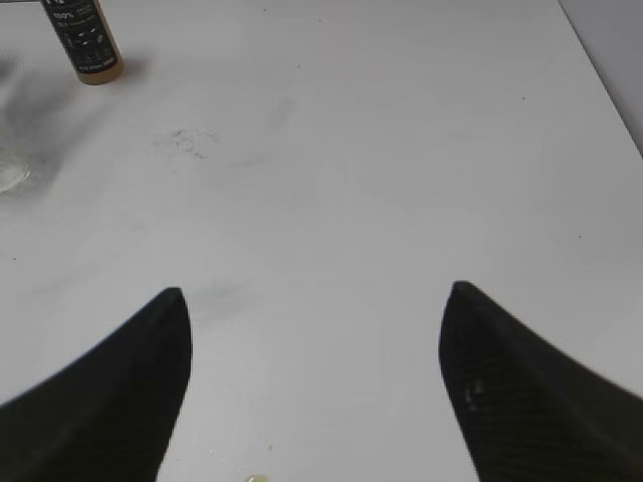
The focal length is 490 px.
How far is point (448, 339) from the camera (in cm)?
11.8
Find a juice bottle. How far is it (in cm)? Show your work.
Position in the image: (86, 42)
Opposite edges: (63, 47), (107, 25)
Size in the image = sqrt((107 - 63)^2 + (47 - 25)^2) = 49 px
Actual size: about 4.8 cm
Depth = focal length * actual size / size in the image = 490 * 4.8 / 49 = 48.0 cm
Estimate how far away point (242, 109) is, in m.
0.504
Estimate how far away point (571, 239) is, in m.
0.398
